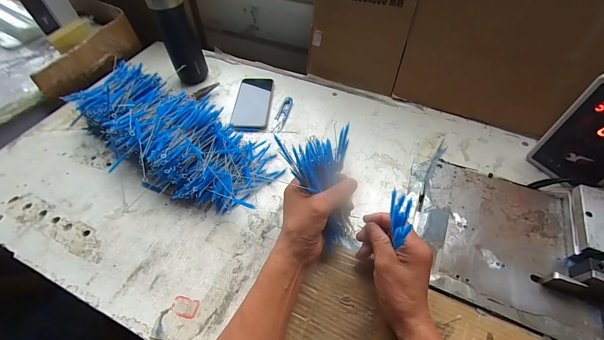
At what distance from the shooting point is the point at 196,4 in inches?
31.26

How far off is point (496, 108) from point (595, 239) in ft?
0.967

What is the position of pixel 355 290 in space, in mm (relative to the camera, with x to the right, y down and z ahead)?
(74, 167, 387)

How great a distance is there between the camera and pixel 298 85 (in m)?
0.679

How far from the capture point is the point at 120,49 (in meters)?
0.783

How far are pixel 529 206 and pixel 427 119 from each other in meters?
0.241

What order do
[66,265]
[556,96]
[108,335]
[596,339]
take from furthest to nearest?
[108,335]
[556,96]
[66,265]
[596,339]

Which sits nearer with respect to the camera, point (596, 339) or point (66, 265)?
point (596, 339)

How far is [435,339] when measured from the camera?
29.5 centimetres

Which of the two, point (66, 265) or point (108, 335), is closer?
point (66, 265)

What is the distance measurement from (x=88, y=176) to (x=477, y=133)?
759 millimetres

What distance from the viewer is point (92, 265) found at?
42.0 centimetres

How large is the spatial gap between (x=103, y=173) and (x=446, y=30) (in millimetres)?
717

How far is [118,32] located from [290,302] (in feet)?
2.729

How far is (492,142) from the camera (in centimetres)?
55.2

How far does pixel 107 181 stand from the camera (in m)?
0.509

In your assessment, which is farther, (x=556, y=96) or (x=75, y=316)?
(x=75, y=316)

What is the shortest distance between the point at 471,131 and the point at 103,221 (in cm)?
70.3

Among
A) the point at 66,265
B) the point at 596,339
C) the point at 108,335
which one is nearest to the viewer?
the point at 596,339

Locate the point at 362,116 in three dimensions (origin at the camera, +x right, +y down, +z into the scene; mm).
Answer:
(132, -115, 608)

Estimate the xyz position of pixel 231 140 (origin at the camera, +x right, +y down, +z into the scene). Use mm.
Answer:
(-130, -53, 514)

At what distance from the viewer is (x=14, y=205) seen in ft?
1.610

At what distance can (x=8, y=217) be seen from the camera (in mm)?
478
